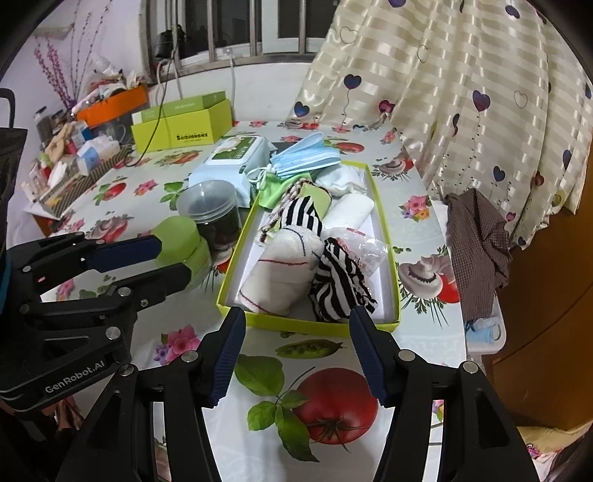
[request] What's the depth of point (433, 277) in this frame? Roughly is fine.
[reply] 23 centimetres.
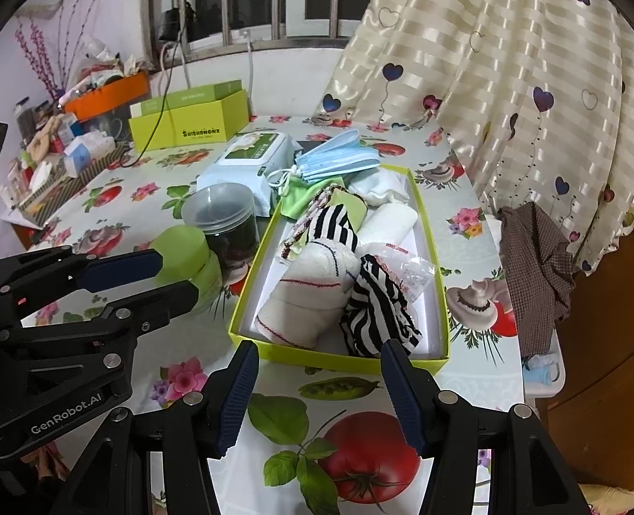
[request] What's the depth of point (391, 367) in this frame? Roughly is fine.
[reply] 10 centimetres.
